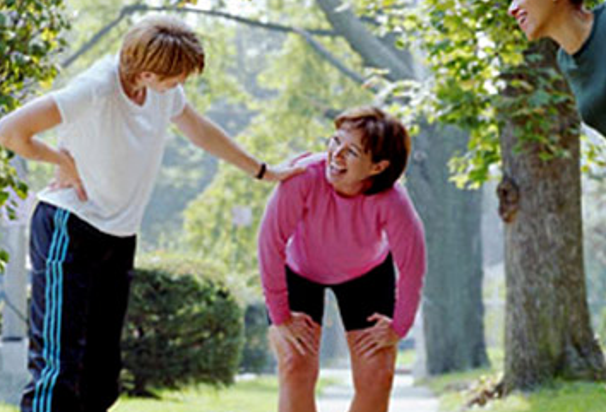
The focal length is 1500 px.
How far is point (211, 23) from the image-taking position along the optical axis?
33.1 m

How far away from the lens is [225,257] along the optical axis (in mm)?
33566

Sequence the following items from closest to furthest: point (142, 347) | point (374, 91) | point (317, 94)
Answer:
point (142, 347) < point (374, 91) < point (317, 94)

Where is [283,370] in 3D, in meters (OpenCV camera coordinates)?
(-0.08, 0.63, 5.77)

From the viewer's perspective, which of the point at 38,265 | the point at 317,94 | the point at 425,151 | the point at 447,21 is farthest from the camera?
the point at 317,94

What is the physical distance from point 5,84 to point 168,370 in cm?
1013

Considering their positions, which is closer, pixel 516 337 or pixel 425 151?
pixel 516 337

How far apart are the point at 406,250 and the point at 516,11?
3.47 ft

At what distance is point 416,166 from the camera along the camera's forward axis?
2510cm

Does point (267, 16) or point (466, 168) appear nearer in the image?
point (466, 168)

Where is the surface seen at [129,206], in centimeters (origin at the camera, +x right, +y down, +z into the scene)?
(-62, 0, 538)

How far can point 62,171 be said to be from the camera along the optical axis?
5.28 metres

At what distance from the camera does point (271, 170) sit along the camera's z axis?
5.79 meters

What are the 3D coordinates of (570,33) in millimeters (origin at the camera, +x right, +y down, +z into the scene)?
(909, -586, 5093)

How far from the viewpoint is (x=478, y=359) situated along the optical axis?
25721mm

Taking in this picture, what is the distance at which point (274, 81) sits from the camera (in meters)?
31.6

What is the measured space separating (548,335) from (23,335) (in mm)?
5075

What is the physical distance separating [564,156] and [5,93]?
762 cm

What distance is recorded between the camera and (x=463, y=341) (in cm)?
2554

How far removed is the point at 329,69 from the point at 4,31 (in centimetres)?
2376

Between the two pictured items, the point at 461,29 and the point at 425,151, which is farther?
the point at 425,151

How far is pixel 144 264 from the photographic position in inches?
701

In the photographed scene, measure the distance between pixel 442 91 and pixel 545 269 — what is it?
2.09 metres
